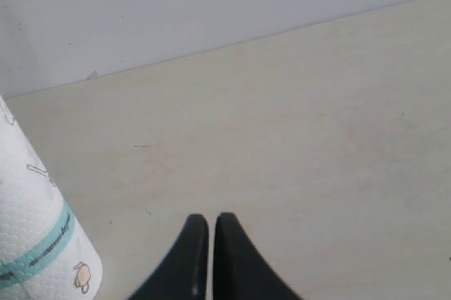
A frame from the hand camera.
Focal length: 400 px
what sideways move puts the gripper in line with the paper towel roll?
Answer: 0.124 m to the left
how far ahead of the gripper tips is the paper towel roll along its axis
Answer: 0.125 m
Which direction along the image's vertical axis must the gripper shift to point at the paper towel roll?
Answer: Down
